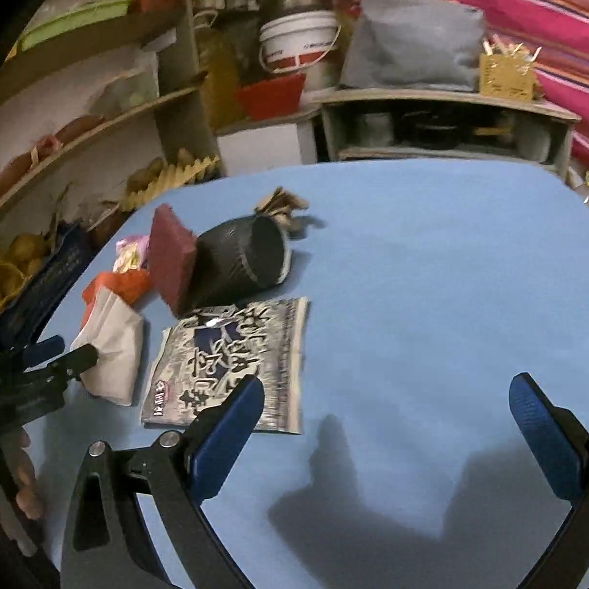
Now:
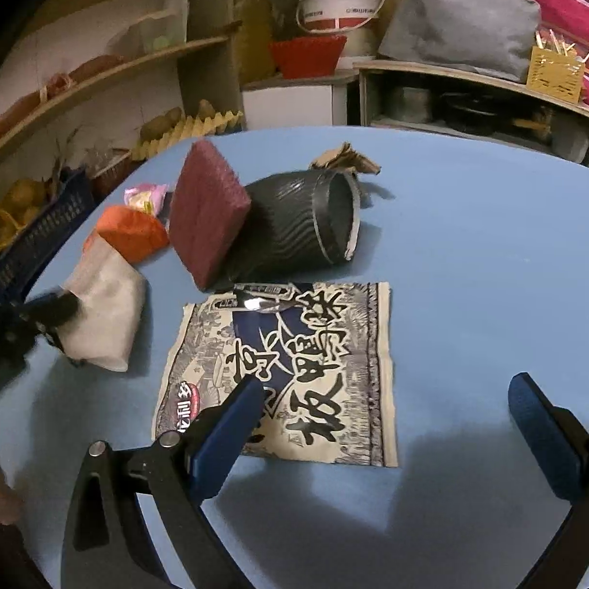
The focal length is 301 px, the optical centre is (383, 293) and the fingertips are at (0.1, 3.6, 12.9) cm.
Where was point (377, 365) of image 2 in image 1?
[288, 358]
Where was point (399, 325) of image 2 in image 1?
[318, 330]
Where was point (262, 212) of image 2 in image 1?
[209, 253]
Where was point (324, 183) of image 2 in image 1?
[248, 226]
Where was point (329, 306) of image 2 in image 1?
[257, 319]
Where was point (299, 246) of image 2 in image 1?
[236, 276]
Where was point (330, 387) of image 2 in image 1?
[251, 374]
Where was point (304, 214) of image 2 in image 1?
[235, 252]
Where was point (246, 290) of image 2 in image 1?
[201, 313]
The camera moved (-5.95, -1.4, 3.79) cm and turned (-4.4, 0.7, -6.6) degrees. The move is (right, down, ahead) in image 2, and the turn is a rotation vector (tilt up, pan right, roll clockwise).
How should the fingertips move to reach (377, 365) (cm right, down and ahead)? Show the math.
In image 1: (288, 358)
Lens distortion: small
With the camera's turn undone = (288, 358) rotated by (4.4, -0.7, 6.6) degrees = (280, 323)
Parallax in x = 280 − 377 = -97 px
Pixels from centre = 280 − 383 = -103 px
Depth = (focal length × move right − pixels from centre × move ahead) ÷ parallax = (301 × (-5.95) − (-103) × 3.79) ÷ (-97) = (-1790.95 − (-390.37)) ÷ (-97) = -1400.58 ÷ (-97) = 14.4 cm
Right of the camera = (x − centre x) × depth ÷ focal length = (377 − 383) × 14.4 ÷ 301 = -0.3 cm
Down from the camera = (y − centre y) × depth ÷ focal length = (365 − 293) × 14.4 ÷ 301 = 3.4 cm
Offset = (right, down, depth) − fingertips = (-0.3, 3.4, 14.4) − (0.1, 3.6, 12.9) = (-0.4, -0.2, 1.5) cm
Would closing now pinch that exact spot? maybe
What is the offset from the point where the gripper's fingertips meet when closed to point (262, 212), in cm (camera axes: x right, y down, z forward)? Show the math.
In image 1: (209, 253)
Lens distortion: too large to triangulate
Depth by eye ≈ 15.3 cm
Right of the camera ≈ -6.7 cm
Down from the camera ≈ -4.5 cm
Offset = (right, down, depth) − fingertips = (-6.7, -4.5, 15.3) − (0.1, 3.6, 12.9) = (-6.8, -8.1, 2.4) cm
Would closing now pinch that exact spot? no
